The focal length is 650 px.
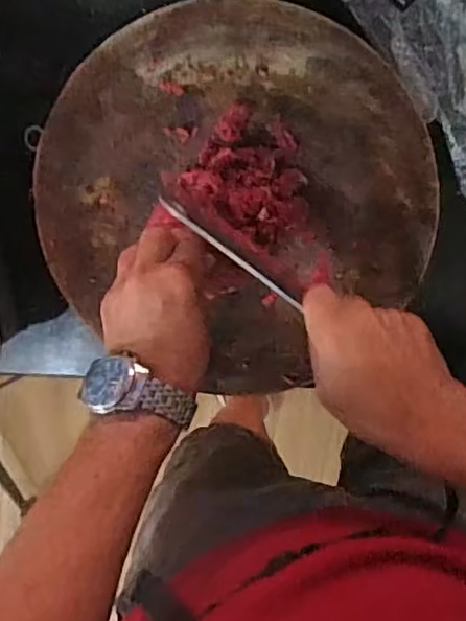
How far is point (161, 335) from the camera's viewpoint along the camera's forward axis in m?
0.456

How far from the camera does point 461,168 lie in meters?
0.568

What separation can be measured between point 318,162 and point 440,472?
11.28 inches

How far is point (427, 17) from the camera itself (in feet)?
1.776

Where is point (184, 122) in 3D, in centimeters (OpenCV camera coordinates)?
(-3.8, -15.9, 55.3)

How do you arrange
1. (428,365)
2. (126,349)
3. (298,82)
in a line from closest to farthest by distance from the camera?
(428,365) < (126,349) < (298,82)

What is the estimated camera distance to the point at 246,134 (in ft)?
1.802

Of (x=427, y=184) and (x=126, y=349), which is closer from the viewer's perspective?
(x=126, y=349)

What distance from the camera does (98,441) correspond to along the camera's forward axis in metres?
0.435

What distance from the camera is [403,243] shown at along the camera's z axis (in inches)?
21.89

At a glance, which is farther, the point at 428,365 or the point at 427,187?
the point at 427,187

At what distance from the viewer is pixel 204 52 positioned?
539 mm

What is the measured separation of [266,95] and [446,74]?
0.544 ft

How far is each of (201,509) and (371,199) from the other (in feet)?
1.069

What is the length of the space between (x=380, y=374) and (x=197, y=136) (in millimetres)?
271

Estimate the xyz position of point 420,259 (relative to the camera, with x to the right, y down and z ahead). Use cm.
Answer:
(16.8, -4.5, 55.6)

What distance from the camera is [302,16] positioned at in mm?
524

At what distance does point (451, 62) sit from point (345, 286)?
225 mm

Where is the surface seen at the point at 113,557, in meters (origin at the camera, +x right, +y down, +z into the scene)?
(-0.068, 0.148, 0.419)

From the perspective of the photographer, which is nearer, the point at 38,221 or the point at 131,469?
the point at 131,469

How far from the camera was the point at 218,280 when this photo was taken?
56.3 centimetres

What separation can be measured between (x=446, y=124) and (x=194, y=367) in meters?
0.318

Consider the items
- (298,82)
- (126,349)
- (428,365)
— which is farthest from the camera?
(298,82)
